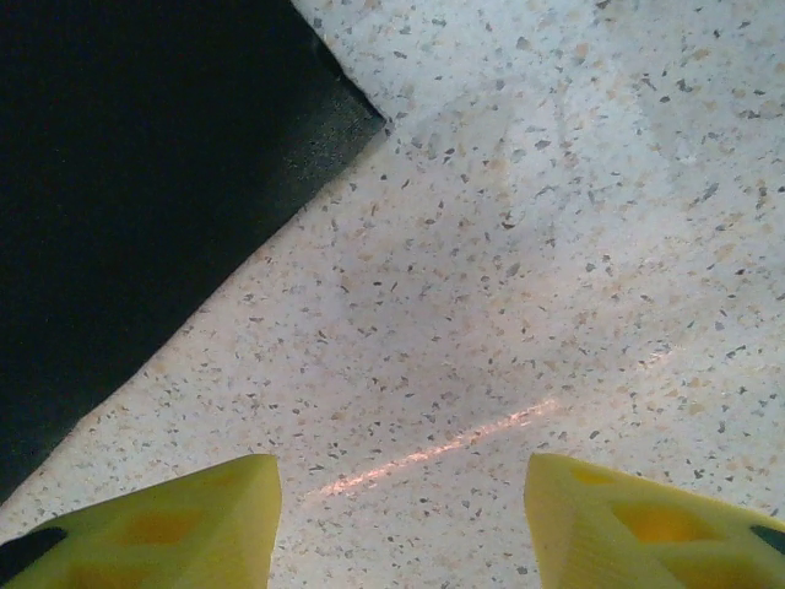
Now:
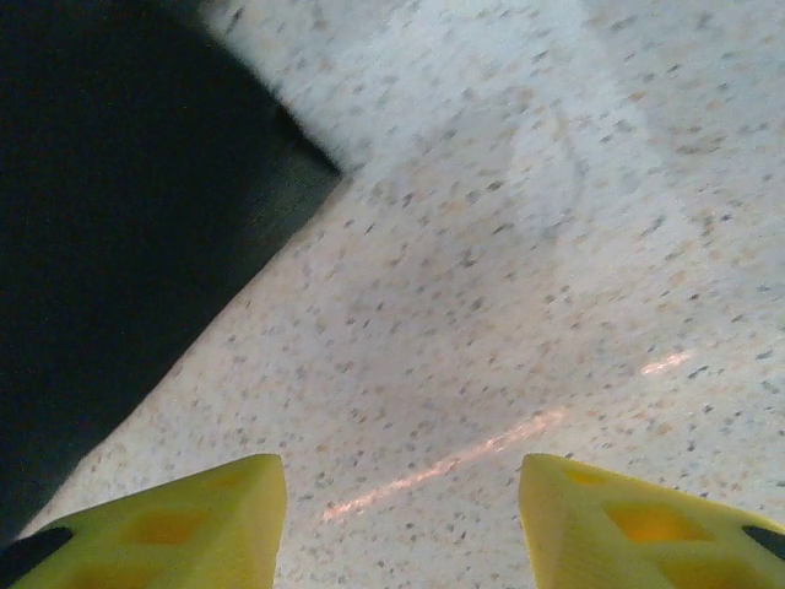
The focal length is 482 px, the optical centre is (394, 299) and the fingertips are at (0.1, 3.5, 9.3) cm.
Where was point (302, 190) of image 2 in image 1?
[343, 131]
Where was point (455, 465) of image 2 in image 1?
[477, 439]
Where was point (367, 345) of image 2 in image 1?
[393, 309]
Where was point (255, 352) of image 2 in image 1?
[273, 312]
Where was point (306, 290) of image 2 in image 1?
[332, 247]
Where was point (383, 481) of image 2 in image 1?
[399, 454]
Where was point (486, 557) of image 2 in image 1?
[500, 535]
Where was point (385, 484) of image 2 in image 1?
[401, 456]
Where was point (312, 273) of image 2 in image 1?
[340, 228]
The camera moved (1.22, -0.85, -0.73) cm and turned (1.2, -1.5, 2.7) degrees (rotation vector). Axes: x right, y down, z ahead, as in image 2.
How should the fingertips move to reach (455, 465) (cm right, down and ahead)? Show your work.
Match in image 1: (477, 439)
Lens distortion: small
Corrected for the turn = (477, 439) rotated by (-1.2, 1.5, -2.7) degrees = (497, 446)
Disparity in x = 497 - 455 = 42 px
Pixels from centre = 497 - 394 = 103 px
Depth = (focal length * move right - pixels from centre * move ahead) / disparity = (482 * 1.22 - 103 * (-0.73)) / 42 = (588.04 - (-75.19)) / 42 = 663.23 / 42 = 15.8 cm
Right of the camera = (x - centre x) * depth / focal length = (455 - 394) * 15.8 / 482 = 2.0 cm
Down from the camera = (y - centre y) * depth / focal length = (465 - 299) * 15.8 / 482 = 5.4 cm
Offset = (right, down, depth) - fingertips = (2.0, 5.4, 15.8) - (0.1, 3.5, 9.3) = (1.9, 1.9, 6.5) cm
Would closing now pinch that exact spot? no
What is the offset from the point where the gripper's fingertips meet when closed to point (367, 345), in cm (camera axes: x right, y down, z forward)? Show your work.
Match in image 1: (393, 309)
Lens distortion: small
Corrected for the turn = (393, 309) rotated by (-1.2, 1.5, -2.7) degrees = (406, 319)
Disparity in x = 406 - 367 = 39 px
Pixels from centre = 406 - 394 = 12 px
Depth = (focal length * move right - pixels from centre * move ahead) / disparity = (482 * 1.22 - 12 * (-0.73)) / 39 = (588.04 - (-8.76)) / 39 = 596.8 / 39 = 15.3 cm
Right of the camera = (x - centre x) * depth / focal length = (367 - 394) * 15.3 / 482 = -0.9 cm
Down from the camera = (y - centre y) * depth / focal length = (345 - 299) * 15.3 / 482 = 1.5 cm
Offset = (right, down, depth) - fingertips = (-0.9, 1.5, 15.3) - (0.1, 3.5, 9.3) = (-1.0, -2.0, 6.0) cm
Would closing now pinch that exact spot? no
